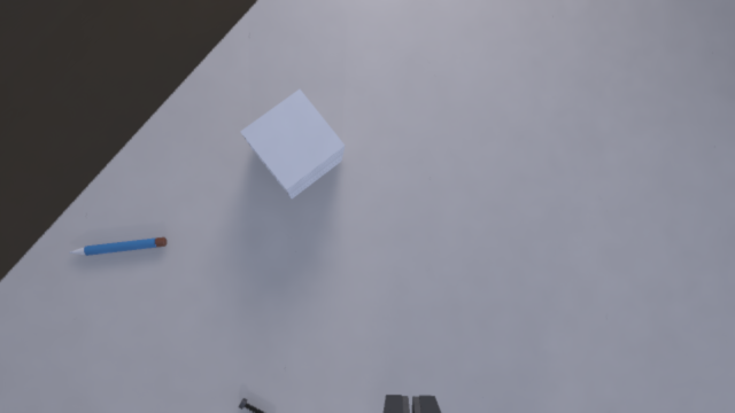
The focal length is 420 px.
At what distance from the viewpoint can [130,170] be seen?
40.4 cm

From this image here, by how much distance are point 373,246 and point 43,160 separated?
2.074ft

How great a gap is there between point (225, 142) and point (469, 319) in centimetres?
30.4

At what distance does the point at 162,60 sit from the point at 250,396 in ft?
2.21

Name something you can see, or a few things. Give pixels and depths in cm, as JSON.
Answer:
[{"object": "bolt", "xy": [249, 406], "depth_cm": 38.6}, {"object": "pen", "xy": [121, 247], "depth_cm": 38.7}, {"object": "cube", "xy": [294, 143], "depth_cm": 35.9}]

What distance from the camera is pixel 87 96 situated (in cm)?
69.3

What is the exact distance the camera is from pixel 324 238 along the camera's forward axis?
41.7 centimetres

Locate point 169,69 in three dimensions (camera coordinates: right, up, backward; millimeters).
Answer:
(-397, 275, -835)

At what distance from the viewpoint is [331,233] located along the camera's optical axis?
41.8cm

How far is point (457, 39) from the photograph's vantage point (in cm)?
45.5

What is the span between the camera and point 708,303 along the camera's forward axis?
0.45 metres

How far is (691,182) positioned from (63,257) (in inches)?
25.86

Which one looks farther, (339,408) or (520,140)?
(520,140)

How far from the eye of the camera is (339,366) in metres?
0.41

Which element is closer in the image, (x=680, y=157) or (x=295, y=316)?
(x=295, y=316)

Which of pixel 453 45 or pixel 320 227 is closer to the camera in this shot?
pixel 320 227

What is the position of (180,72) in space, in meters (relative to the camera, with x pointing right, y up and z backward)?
(-0.393, 0.282, -0.877)

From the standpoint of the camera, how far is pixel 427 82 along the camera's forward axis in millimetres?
446
